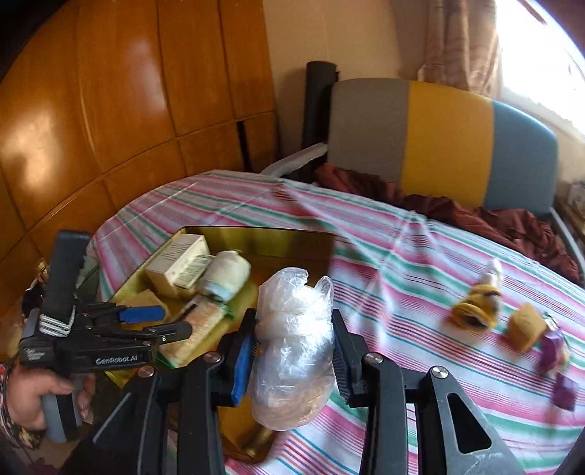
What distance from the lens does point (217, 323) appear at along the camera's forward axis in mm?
248

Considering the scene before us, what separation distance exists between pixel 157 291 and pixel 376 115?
39.38 inches

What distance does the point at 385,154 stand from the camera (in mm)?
836

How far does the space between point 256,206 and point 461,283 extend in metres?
0.438

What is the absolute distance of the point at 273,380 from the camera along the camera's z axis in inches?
3.22

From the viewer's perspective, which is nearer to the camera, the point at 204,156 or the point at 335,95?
the point at 335,95

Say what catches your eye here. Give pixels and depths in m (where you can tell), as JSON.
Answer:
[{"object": "crumpled clear plastic bag", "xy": [293, 344]}, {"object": "yellow sock roll", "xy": [474, 307], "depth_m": 0.189}, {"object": "tray", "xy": [256, 238], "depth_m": 0.340}, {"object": "sponge block", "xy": [525, 327]}, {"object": "chair", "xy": [450, 143], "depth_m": 0.641}]

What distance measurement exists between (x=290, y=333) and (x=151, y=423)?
0.205 ft

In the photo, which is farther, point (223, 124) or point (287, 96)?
point (287, 96)

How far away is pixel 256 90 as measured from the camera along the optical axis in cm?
107.8

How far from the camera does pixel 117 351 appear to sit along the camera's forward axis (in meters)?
0.112

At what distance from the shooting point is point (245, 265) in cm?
29.8

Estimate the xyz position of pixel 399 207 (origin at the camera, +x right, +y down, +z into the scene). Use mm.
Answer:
(248, -111, 467)

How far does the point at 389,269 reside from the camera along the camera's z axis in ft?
0.986

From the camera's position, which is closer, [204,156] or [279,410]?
[279,410]

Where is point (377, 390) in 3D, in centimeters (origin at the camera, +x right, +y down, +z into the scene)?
(2.7, 4.3, 5.8)

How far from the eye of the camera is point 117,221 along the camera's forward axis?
58.7 centimetres

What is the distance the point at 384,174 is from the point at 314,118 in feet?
1.556
